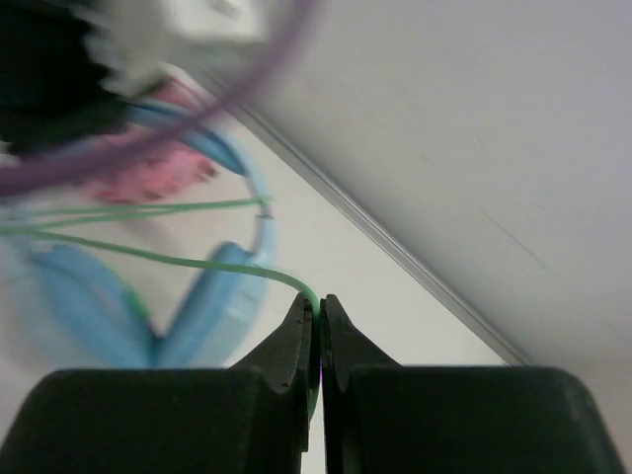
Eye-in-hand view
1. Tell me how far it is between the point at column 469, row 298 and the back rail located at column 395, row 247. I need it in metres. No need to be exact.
My estimate is 0.19 m.
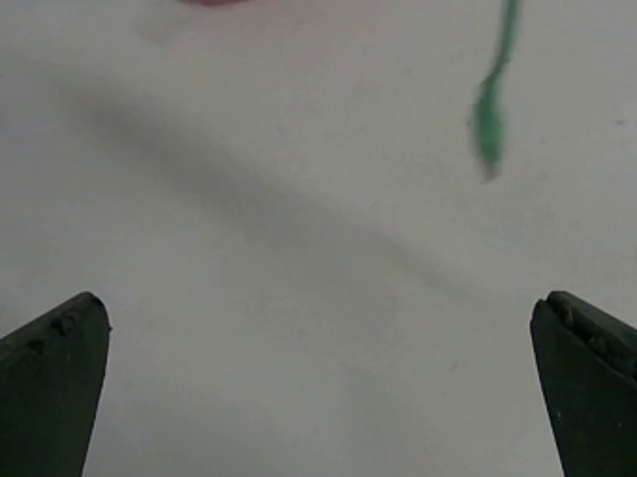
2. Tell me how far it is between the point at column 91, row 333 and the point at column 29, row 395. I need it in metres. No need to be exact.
My estimate is 0.03 m.
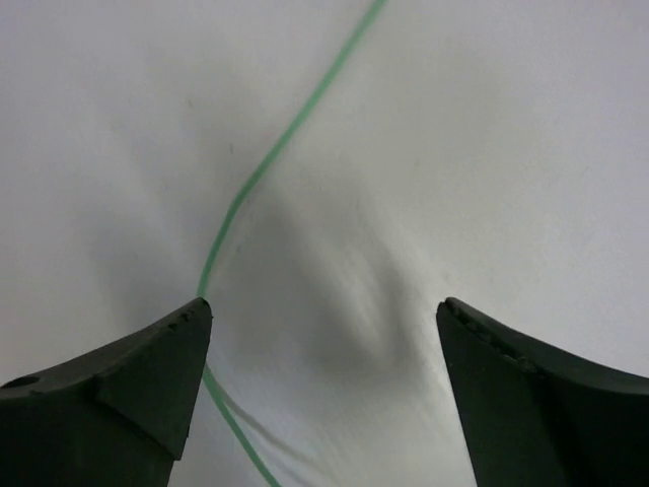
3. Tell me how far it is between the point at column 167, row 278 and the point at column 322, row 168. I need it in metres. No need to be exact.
My estimate is 0.09 m.
